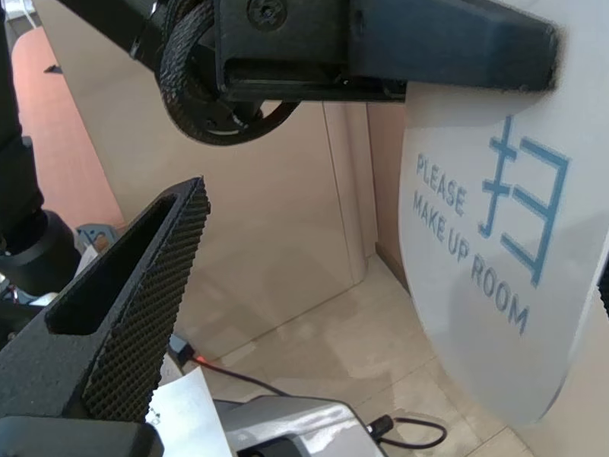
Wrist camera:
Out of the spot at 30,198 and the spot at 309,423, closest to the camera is the spot at 30,198.
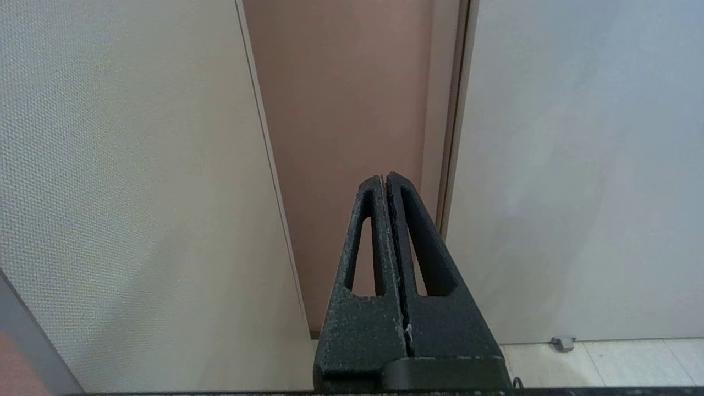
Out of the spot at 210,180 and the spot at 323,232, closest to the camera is the spot at 210,180.
